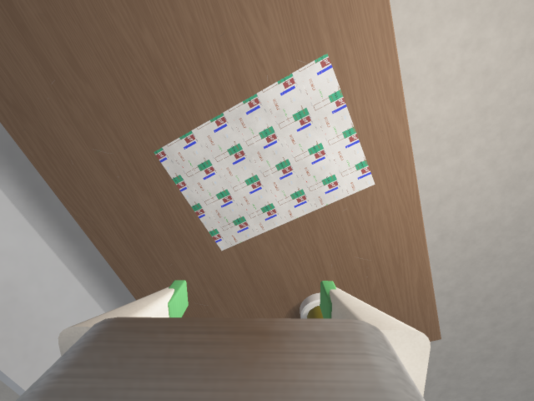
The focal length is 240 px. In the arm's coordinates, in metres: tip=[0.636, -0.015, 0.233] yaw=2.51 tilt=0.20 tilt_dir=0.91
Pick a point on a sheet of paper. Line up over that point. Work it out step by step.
Sheet of paper: pixel (270, 157)
Going straight down, the gripper lands at: (268, 156)
Error right in the image: about 0.004 m
Error up in the image: about -0.002 m
Image right, in the arm's axes = (cos(yaw), sin(yaw)) = (cos(2.51), sin(2.51)) = (-0.807, 0.590)
Image up, in the arm's axes = (-sin(yaw), cos(yaw)) = (-0.590, -0.807)
Move = error right * image right + error up * image up = 0.004 * (-0.807, 0.590) + (-0.002) * (-0.590, -0.807) = (-0.002, 0.004) m
Target = tip + move = (0.636, -0.015) + (-0.002, 0.004) = (0.634, -0.011) m
Distance to move = sqrt((-0.002)^2 + 0.004^2) = 0.004 m
Lined up before the move (within 0.02 m)? 0.004 < 0.02, so yes
